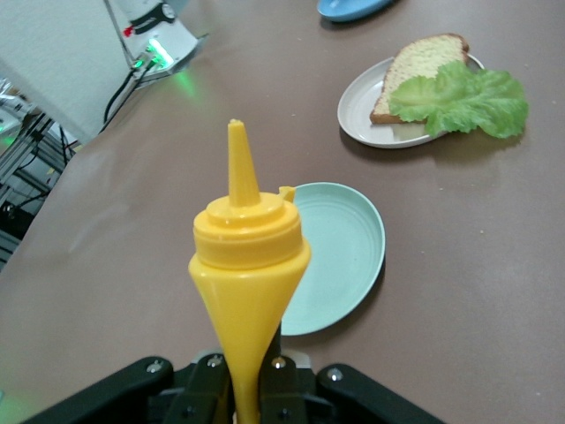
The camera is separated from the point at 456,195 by 38.4 cm.
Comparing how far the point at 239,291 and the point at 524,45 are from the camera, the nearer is the point at 239,291.
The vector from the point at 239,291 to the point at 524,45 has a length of 56.6 cm.
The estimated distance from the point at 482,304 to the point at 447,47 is 35.7 cm.
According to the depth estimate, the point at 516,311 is 29.5 cm from the camera.
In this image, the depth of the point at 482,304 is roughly 30.9 cm.
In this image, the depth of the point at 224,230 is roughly 11.3 cm.
